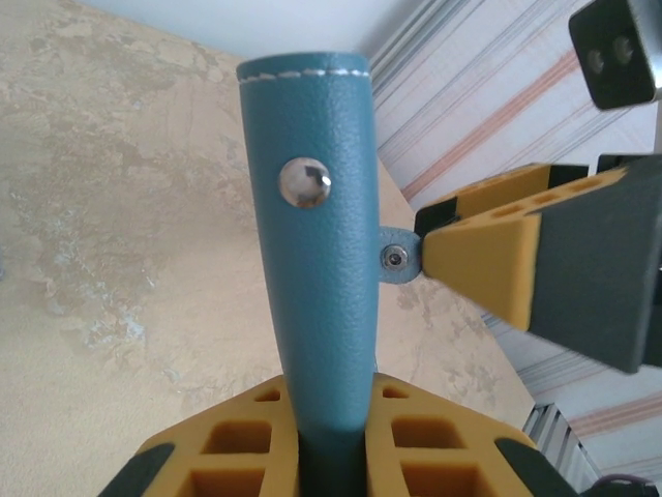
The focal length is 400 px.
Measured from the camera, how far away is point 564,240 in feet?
0.371

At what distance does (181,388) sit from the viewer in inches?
11.68

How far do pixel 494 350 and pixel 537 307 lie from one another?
61.9cm

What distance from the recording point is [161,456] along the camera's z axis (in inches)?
2.37

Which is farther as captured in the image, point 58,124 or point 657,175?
point 58,124

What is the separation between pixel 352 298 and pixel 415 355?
1.609 ft

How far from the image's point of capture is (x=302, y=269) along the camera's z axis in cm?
5.4

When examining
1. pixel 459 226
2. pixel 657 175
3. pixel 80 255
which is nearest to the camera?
pixel 657 175

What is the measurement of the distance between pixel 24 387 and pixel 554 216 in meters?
0.288

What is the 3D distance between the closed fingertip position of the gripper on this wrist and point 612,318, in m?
0.085

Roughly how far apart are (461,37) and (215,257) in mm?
653

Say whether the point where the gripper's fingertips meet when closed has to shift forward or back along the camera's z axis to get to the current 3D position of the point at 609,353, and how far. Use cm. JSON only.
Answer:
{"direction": "forward", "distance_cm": 2.3}

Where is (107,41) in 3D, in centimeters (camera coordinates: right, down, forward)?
(-25.1, -23.3, 45.6)

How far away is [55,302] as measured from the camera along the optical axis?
0.272 metres

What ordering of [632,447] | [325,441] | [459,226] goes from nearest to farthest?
[325,441] → [459,226] → [632,447]

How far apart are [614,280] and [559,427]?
0.703 meters

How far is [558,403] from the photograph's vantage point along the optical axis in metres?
0.705

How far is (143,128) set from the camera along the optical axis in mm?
418

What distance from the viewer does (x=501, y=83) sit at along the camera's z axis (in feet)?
2.364

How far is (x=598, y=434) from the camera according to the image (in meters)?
0.674

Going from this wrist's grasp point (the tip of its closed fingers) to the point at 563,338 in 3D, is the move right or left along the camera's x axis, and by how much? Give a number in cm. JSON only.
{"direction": "right", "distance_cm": 7.0}

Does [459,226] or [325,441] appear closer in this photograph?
[325,441]

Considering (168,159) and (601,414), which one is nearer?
(168,159)

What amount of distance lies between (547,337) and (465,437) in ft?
0.238

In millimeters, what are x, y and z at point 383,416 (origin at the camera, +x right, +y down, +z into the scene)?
(10, 30, 70)

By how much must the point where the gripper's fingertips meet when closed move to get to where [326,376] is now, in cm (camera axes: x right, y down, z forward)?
(-0.1, -1.5, -3.5)

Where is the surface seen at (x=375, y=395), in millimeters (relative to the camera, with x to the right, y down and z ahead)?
(10, 29, 80)
